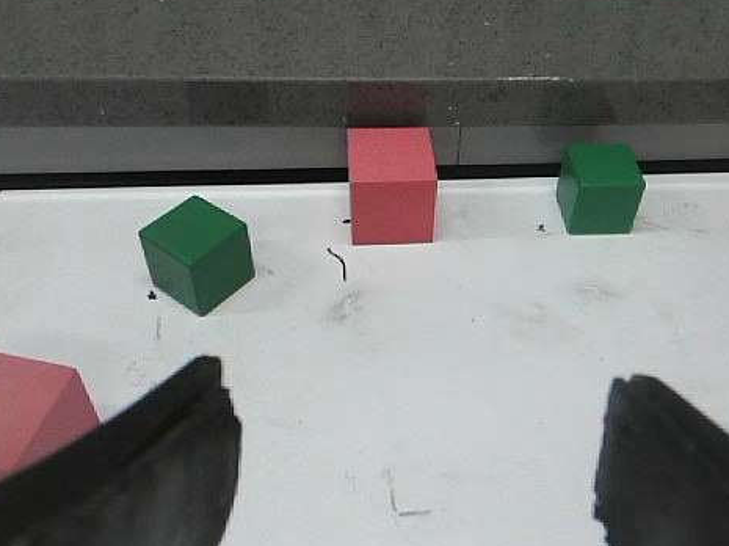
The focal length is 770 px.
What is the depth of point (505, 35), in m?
0.597
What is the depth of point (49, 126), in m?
0.548
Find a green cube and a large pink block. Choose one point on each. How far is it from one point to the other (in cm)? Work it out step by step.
Green cube: at (199, 258), depth: about 47.2 cm
Large pink block: at (7, 410), depth: about 37.6 cm
Difference across the image: about 9.5 cm
Depth difference = 47.2 - 37.6 = 9.6 cm
Total distance = sqrt(difference across the image^2 + depth difference^2) = sqrt(9.5^2 + 9.6^2) = 13.5 cm
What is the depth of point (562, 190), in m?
0.588
